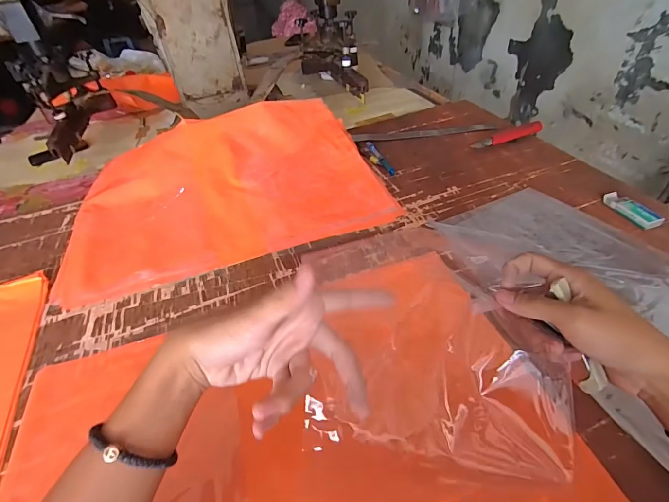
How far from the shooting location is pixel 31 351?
16.90 inches

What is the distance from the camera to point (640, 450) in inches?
12.25

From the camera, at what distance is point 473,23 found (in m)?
1.382

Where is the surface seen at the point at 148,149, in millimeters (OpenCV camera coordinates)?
(-378, -207, 716)

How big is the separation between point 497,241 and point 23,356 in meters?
0.635

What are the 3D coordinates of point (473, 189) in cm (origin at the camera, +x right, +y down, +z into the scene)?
(23.7, -10.5, 60.2)

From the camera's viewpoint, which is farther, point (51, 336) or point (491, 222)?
point (491, 222)

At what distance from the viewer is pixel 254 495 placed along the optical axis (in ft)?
1.014

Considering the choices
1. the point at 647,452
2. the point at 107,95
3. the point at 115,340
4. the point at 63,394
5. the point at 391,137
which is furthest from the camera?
the point at 107,95

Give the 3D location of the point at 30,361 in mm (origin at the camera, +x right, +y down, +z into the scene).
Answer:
(-361, 131, 419)

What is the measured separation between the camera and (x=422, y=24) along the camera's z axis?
1.700 metres

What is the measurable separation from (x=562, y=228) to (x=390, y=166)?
11.89 inches

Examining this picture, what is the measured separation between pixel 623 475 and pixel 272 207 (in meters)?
0.528

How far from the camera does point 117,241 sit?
1.831ft

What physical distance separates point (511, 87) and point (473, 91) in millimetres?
216

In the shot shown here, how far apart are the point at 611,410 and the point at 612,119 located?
0.968 m

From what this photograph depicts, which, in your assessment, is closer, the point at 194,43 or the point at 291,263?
the point at 291,263

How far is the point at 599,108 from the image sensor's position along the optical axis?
39.43 inches

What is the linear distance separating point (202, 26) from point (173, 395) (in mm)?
862

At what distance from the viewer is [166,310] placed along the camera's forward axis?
0.467 meters

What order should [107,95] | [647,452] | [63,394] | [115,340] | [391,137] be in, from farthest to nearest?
[107,95] → [391,137] → [115,340] → [63,394] → [647,452]

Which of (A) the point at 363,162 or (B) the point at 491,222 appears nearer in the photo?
(B) the point at 491,222

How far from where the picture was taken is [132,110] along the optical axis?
102.5 cm
